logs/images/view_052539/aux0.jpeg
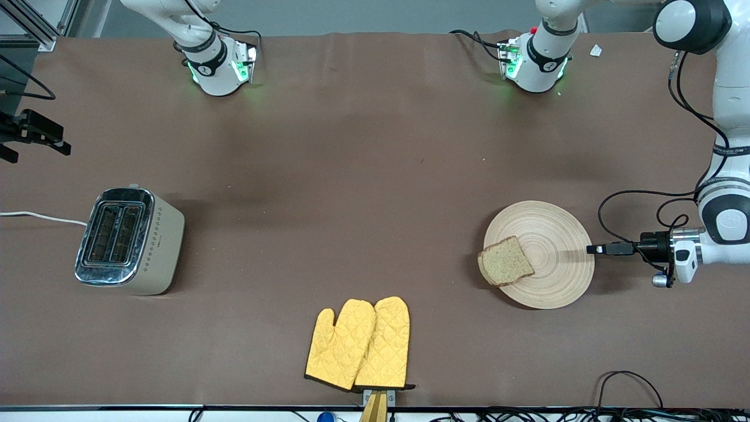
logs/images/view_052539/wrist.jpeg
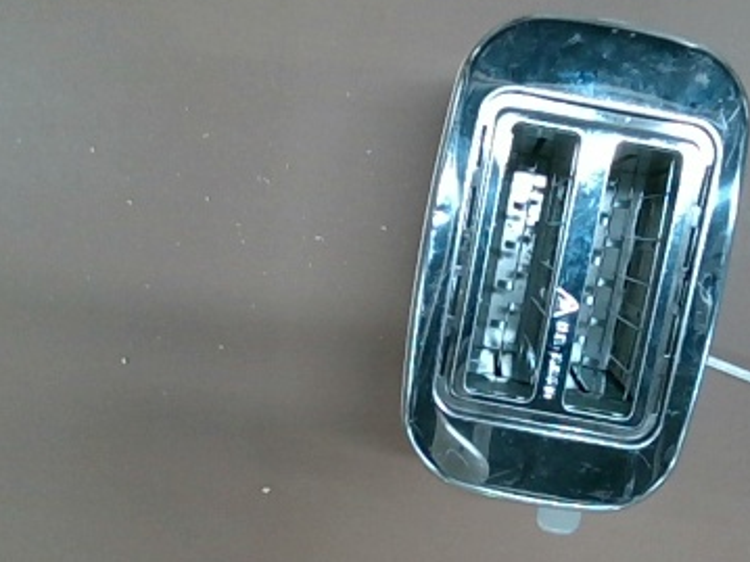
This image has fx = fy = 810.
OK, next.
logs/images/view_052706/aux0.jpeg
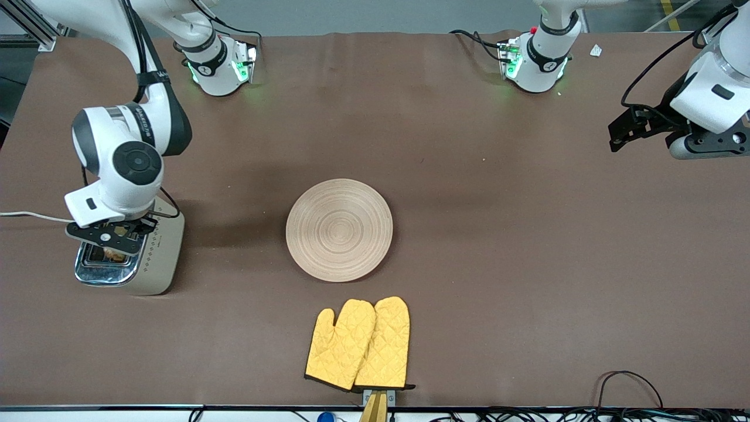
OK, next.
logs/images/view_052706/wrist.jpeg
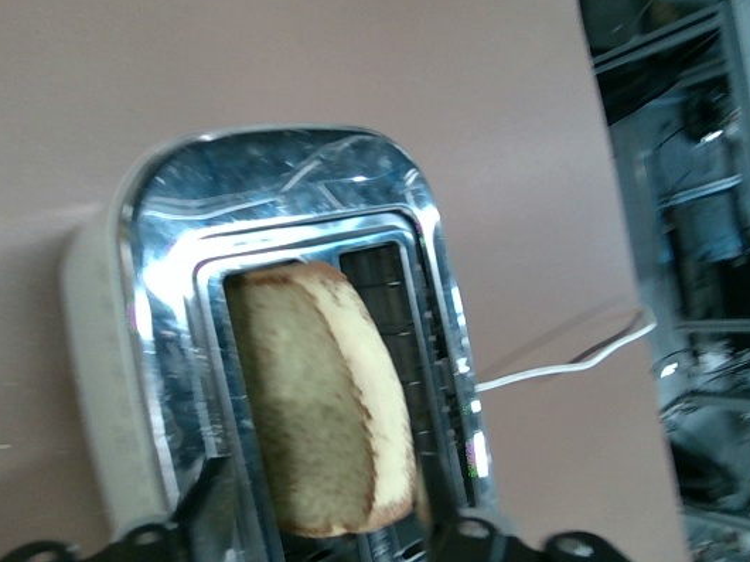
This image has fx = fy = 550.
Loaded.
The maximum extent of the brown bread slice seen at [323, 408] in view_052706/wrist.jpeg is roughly 3.9 in.
